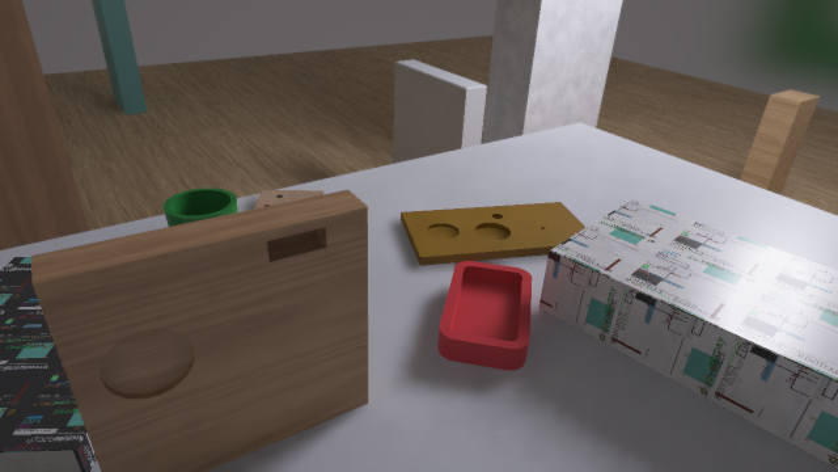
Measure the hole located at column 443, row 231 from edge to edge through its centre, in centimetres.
3.0
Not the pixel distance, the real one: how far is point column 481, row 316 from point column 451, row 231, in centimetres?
13.1
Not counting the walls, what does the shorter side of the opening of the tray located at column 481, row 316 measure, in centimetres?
4.5
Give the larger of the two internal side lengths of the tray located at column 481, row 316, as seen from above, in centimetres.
8.4
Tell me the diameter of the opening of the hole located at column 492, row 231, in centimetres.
3.3
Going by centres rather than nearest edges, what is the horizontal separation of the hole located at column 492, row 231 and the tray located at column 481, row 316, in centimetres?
12.4
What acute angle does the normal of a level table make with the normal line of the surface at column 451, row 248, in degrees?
1
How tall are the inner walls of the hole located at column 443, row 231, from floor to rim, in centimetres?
0.3
